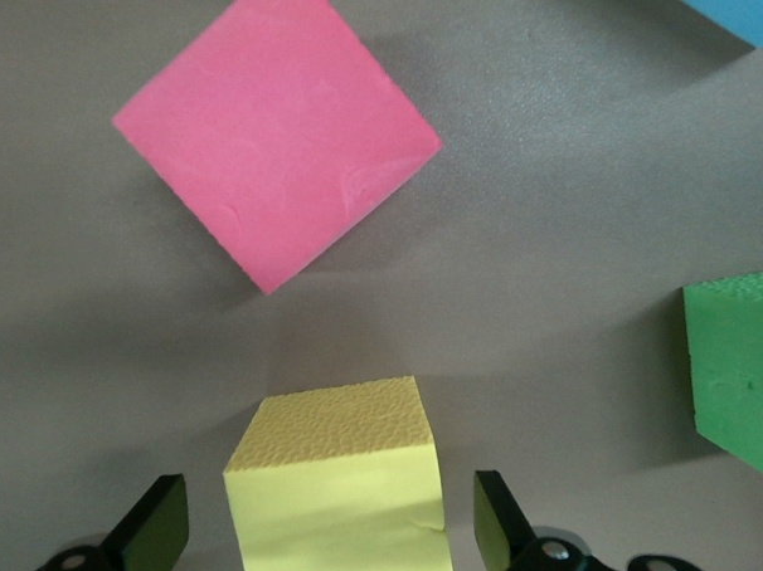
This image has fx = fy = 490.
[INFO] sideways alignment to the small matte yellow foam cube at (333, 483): Right: 0.002 metres.
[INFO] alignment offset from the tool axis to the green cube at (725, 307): Right: 0.134 metres and up: 0.058 metres.
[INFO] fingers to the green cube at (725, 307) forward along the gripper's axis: 0.005 metres.
